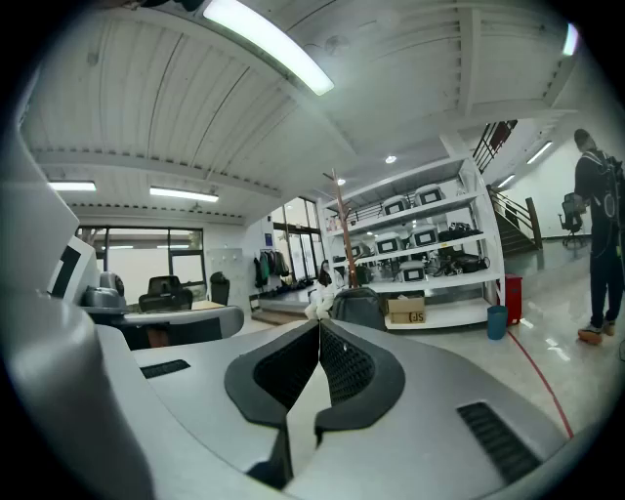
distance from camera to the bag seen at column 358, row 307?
Somewhere near 2.6 feet.
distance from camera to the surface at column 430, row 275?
Somewhere near 5.1 feet.
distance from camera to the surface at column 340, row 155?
Somewhere near 7.6 feet.
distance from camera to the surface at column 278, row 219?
Somewhere near 19.3 feet.
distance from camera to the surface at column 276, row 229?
Somewhere near 18.7 feet.
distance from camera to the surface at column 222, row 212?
Somewhere near 11.8 feet.
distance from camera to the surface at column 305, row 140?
It's about 6.2 feet away.
